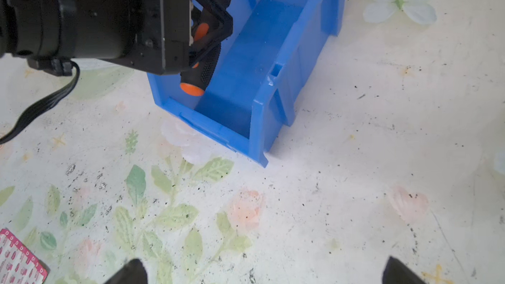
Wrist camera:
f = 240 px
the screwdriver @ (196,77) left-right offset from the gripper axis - 57 mm left
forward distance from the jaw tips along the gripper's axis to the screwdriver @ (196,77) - 152 mm
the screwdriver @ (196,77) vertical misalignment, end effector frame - 30 mm up
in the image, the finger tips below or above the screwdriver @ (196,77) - below
